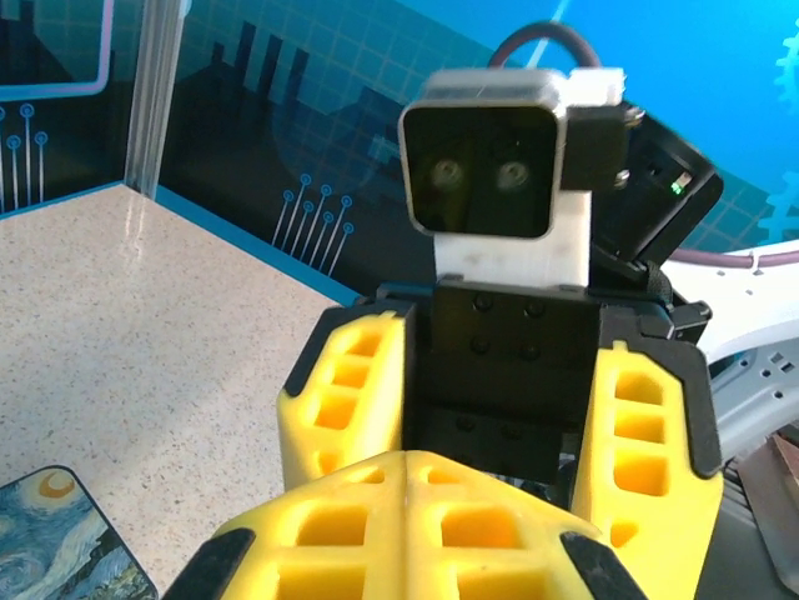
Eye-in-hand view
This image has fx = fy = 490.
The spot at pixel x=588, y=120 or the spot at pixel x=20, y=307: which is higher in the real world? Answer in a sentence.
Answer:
It's the spot at pixel x=588, y=120.
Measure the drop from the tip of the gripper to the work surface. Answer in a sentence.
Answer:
I'd estimate 35.5 centimeters.
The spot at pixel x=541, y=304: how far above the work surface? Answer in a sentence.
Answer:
Its height is 37.1 centimeters.
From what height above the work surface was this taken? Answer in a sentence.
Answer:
The camera is at 42.7 centimeters.
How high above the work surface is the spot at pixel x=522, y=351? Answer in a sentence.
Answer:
Its height is 35.4 centimeters.
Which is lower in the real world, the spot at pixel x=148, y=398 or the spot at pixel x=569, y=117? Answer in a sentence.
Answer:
The spot at pixel x=148, y=398 is lower.
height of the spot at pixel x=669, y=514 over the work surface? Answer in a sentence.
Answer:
It's 37.2 centimeters up.
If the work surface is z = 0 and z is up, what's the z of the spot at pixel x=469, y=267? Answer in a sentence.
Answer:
It's 36.7 centimeters up.
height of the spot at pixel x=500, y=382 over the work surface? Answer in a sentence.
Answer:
Its height is 34.0 centimeters.
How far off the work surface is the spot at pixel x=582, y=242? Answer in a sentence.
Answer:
It's 39.0 centimeters up.
